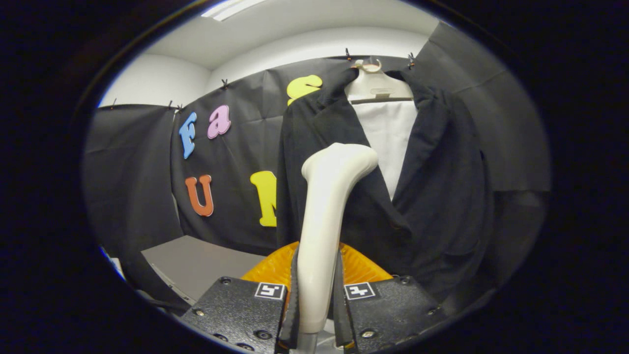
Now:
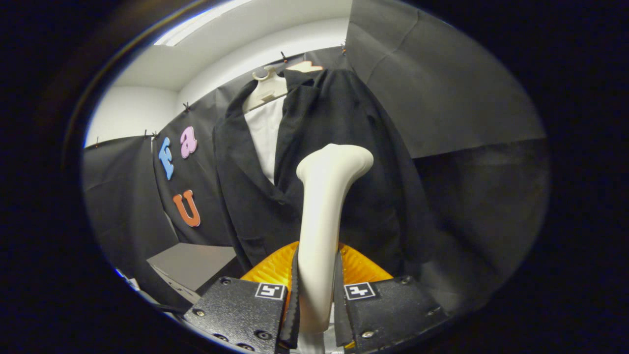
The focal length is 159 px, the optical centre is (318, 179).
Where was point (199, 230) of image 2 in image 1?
[209, 221]
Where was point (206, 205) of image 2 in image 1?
[225, 196]
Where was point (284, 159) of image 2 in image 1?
[415, 177]
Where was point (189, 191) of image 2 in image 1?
[208, 177]
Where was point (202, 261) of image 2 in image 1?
[225, 267]
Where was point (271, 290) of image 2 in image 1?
on the gripper
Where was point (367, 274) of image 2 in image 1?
on the gripper
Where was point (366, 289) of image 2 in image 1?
on the gripper
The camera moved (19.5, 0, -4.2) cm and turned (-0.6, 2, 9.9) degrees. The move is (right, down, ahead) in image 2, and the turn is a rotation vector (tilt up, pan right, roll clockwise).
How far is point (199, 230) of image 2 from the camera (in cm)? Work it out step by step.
Match in image 1: (209, 221)
Lens distortion: too large to triangulate
Depth ~ 89.2 cm
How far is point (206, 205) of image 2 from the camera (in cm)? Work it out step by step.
Match in image 1: (225, 196)
Lens distortion: too large to triangulate
Depth ~ 83.0 cm
